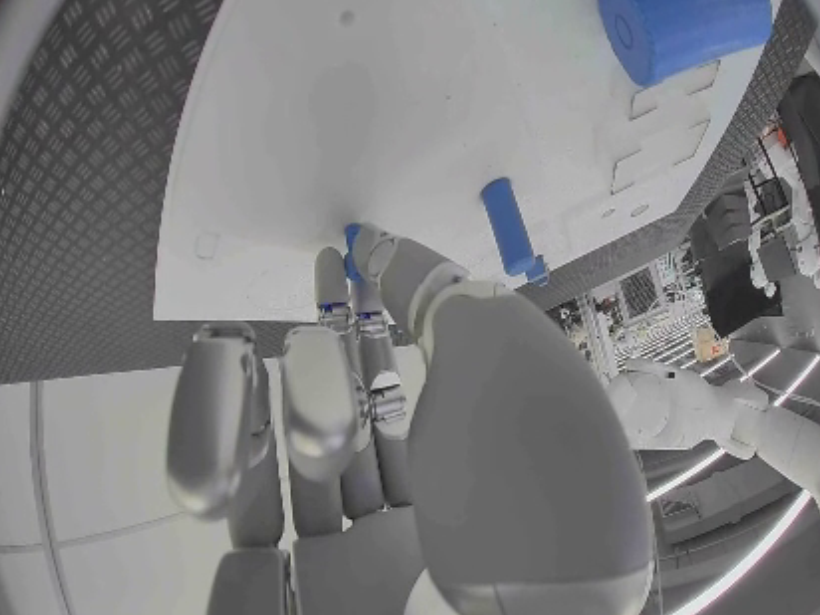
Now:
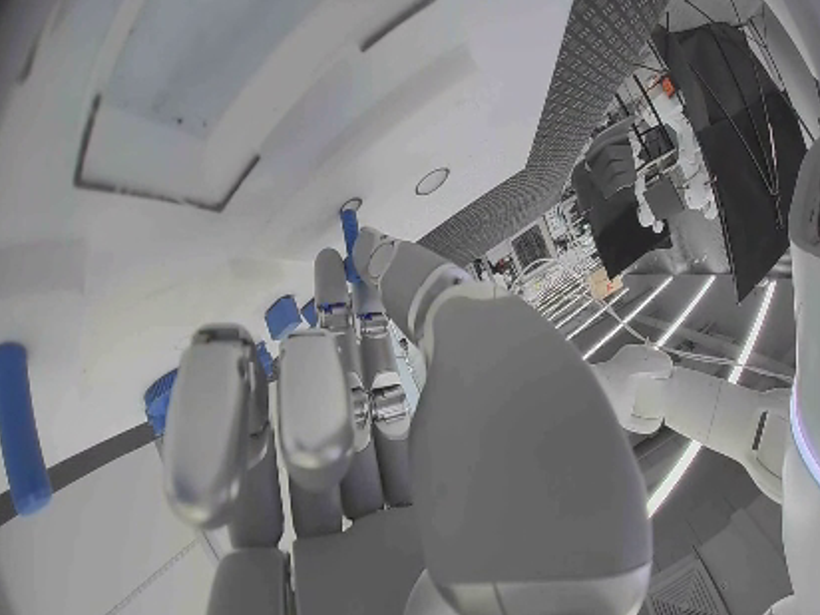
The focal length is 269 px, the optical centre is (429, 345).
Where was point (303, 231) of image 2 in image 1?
[587, 215]
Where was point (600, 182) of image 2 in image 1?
[714, 232]
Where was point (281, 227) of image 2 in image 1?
[586, 209]
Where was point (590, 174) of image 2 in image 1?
[705, 222]
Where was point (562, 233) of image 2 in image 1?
[671, 282]
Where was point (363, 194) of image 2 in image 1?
[616, 206]
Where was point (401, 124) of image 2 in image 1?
[648, 179]
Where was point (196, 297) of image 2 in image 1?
[530, 227]
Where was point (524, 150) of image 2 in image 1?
[679, 199]
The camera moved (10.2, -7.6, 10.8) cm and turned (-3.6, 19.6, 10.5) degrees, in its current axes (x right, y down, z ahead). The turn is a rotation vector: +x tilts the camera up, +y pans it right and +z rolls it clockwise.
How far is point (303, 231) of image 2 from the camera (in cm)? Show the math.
In image 1: (587, 215)
Lens distortion: too large to triangulate
Depth by eye ≈ 11.3 cm
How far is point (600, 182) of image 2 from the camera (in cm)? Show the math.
In image 1: (714, 232)
Lens distortion: too large to triangulate
Depth by eye ≈ 146.9 cm
